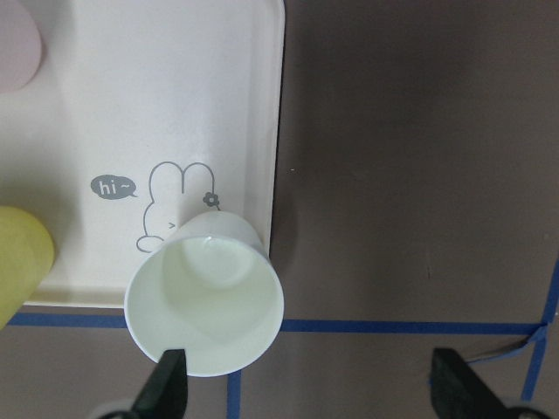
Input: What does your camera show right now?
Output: It shows a white cup at the edge of a pale tray with a bunny drawing on it, with parts of a yellow object and a pink object to the left, on a dark brown surface marked with blue lines.
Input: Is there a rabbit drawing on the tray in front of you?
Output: Yes, there is.
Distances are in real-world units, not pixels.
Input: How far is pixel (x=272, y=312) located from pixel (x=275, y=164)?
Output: roughly 3.9 inches
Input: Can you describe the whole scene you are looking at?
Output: You are looking down at a dark brown surface with blue lines across it, and your two dark gripper fingers show at the bottom edge. A pale tray with a bunny drawing and a speech bubble saying "hi" lies at the upper left, with a white cup by its lower right corner. Part of a yellow object and part of a pink object are visible along the left side, while the right side is mostly bare.
